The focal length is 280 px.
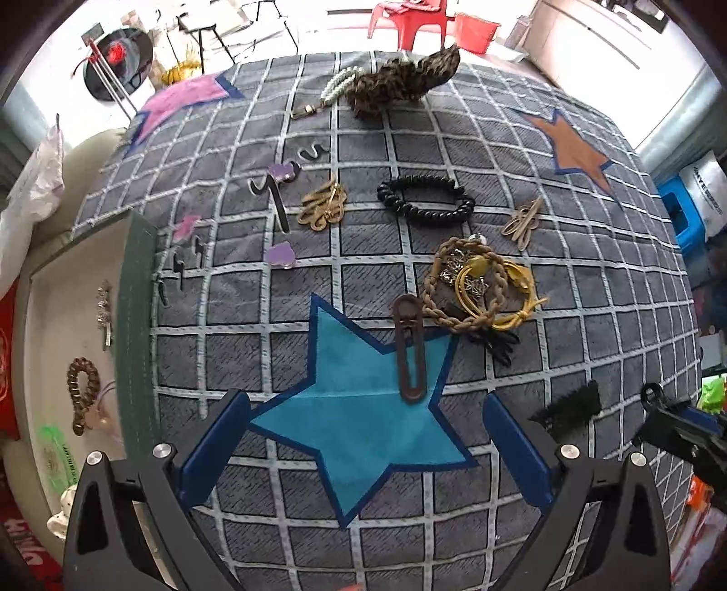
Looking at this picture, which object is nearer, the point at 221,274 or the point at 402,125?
the point at 221,274

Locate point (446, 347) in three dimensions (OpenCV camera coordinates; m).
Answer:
(0.046, 0.021, 0.156)

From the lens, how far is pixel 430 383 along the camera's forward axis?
0.493 ft

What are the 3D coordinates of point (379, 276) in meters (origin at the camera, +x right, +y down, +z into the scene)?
(0.008, -0.020, 0.166)

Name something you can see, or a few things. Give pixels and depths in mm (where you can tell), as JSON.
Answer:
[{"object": "small black clip", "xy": [498, 343], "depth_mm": 156}, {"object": "grey checked cloth", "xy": [568, 291], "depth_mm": 167}, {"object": "brown coiled tie", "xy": [82, 391]}, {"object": "blue star", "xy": [364, 418], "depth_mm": 145}, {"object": "brown hair clip", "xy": [410, 350], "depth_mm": 155}, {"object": "green-rimmed tray", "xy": [134, 328], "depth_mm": 134}]

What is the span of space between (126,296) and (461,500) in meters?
0.241

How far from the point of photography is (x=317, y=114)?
20.2 centimetres

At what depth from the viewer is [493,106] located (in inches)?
8.64

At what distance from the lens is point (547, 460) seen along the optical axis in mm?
62

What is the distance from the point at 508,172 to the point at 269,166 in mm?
193

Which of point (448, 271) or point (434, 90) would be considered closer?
point (448, 271)

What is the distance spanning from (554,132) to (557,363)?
10.22 inches

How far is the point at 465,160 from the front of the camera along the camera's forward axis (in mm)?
192

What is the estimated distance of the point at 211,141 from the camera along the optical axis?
19.6 centimetres

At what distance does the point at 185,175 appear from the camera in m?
0.185

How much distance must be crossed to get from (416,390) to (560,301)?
0.404 ft

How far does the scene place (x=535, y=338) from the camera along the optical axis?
15.8 cm

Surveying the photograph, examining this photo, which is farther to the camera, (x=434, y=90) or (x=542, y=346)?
(x=434, y=90)
